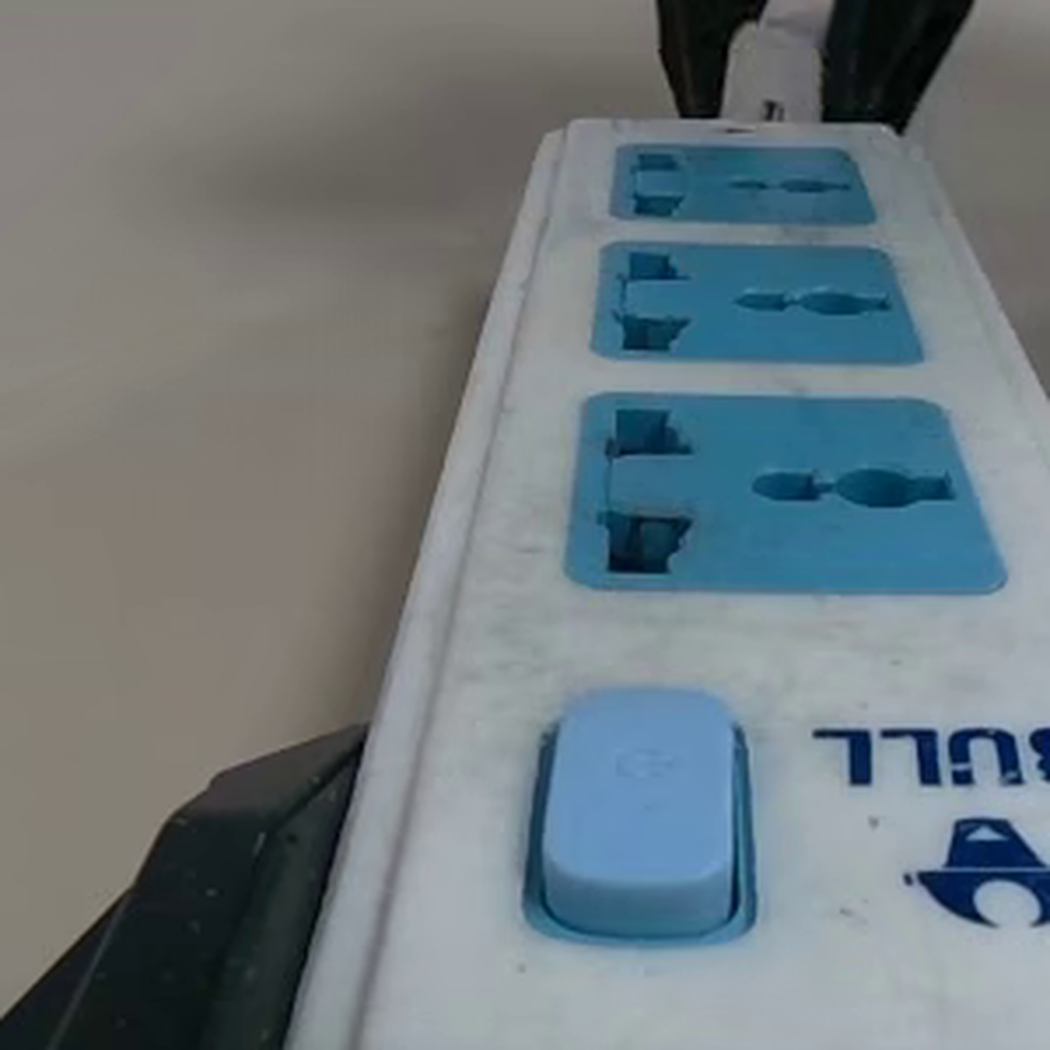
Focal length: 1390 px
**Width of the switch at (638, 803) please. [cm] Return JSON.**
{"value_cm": 1.1}

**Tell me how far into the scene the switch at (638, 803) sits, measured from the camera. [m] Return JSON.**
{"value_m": 0.078}

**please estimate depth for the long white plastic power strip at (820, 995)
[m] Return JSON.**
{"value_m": 0.072}

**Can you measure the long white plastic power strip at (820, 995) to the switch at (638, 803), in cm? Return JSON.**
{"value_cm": 1.5}

